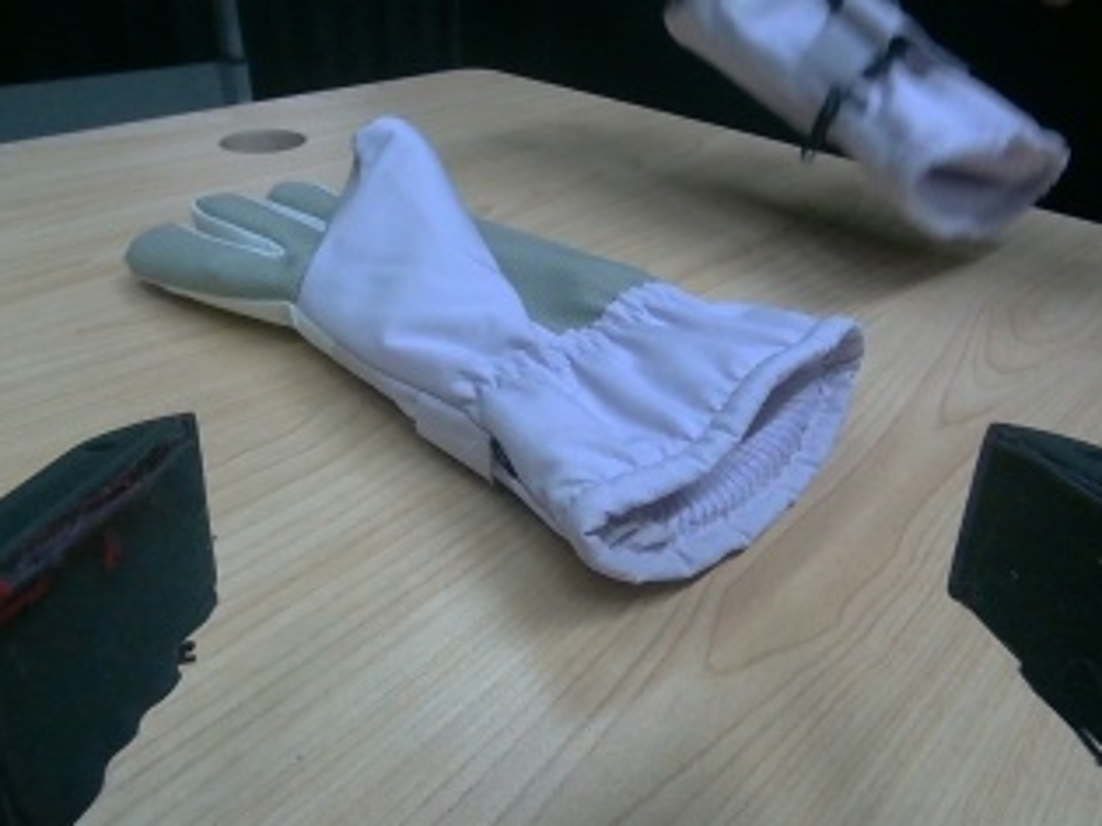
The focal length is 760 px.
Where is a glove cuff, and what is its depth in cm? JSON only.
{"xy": [662, 418], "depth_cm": 18.0}
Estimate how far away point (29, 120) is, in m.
0.880
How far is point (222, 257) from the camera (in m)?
0.257
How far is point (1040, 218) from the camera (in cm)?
37.6
